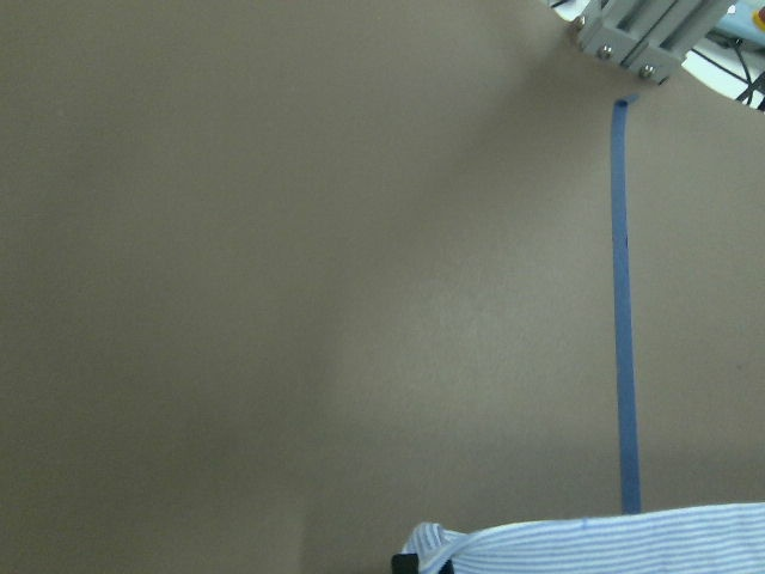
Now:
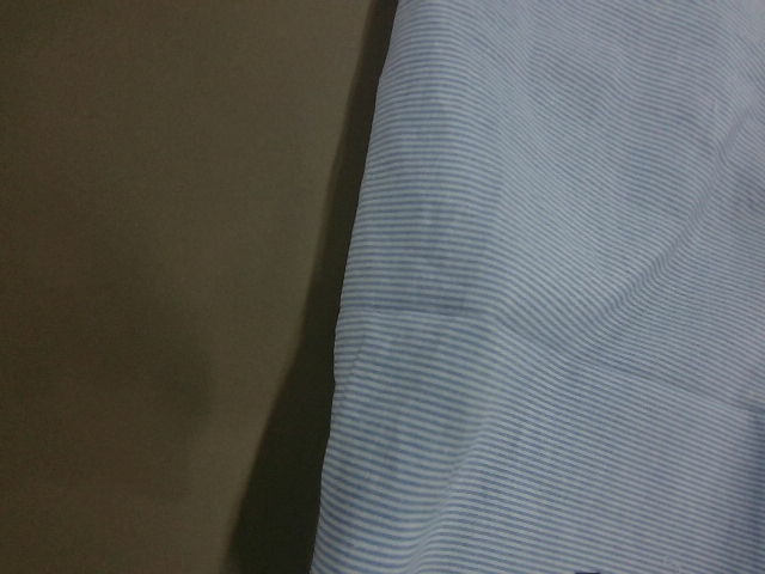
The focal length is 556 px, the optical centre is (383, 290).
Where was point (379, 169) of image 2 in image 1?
out of view
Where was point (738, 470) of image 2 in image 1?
out of view
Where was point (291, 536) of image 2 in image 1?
out of view
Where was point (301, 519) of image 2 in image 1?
out of view
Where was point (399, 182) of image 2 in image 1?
out of view
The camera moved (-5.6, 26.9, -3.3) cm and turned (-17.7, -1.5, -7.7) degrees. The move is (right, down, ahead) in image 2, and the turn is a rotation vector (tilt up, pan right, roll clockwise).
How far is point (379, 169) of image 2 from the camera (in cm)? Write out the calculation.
In image 1: out of view, so can't triangulate
Depth ≈ 19.5 cm
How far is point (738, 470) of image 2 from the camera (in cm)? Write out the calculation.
In image 1: out of view, so can't triangulate
Depth ≈ 24.6 cm
